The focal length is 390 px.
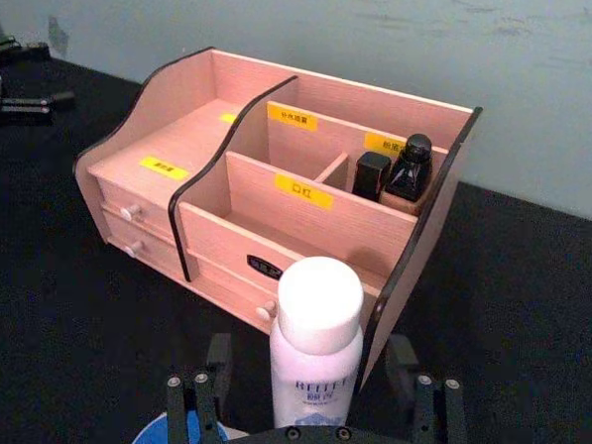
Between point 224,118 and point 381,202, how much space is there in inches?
8.21

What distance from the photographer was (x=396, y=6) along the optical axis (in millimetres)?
403

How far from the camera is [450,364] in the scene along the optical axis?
288 millimetres

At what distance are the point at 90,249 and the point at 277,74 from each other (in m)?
0.247

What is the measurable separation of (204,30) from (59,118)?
256 mm

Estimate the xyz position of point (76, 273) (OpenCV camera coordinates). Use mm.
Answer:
(-198, 46, 349)

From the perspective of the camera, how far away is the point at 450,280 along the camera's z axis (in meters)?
0.349

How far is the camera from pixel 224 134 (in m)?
0.379

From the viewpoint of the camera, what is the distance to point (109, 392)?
267 millimetres

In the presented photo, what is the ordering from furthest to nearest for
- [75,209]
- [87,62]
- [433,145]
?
[87,62]
[75,209]
[433,145]

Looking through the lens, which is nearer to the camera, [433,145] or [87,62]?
[433,145]

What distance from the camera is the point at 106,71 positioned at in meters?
0.724

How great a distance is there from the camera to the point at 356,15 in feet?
1.408

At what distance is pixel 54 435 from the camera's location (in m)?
0.246

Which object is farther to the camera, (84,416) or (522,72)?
(522,72)

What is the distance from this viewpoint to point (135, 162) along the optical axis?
0.340 metres

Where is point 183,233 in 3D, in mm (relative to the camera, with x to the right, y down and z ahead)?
(-87, 9, 303)

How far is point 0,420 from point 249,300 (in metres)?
0.182

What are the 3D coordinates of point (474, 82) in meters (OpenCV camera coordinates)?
(0.186, -0.145, 0.406)

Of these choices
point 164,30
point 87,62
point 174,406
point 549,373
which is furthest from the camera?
point 87,62

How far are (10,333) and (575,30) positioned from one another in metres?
0.534

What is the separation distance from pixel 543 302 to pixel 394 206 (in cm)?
17.5

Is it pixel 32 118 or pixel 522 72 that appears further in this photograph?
pixel 522 72
